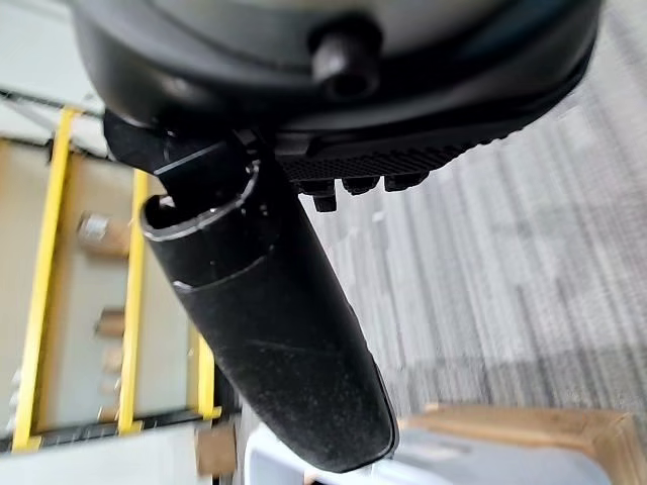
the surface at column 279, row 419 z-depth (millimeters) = 69
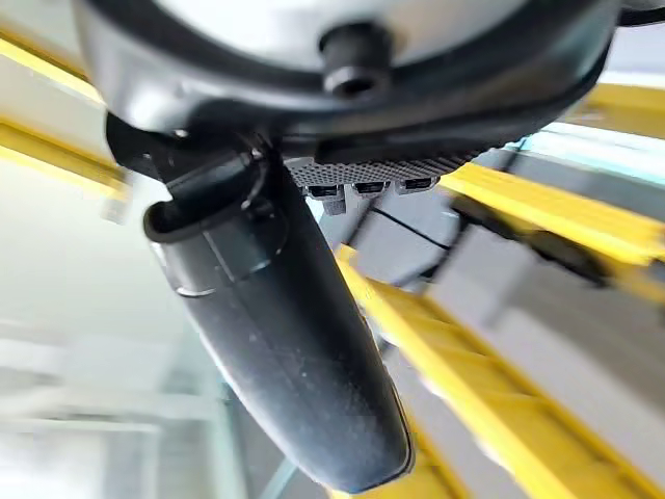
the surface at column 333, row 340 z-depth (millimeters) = 68
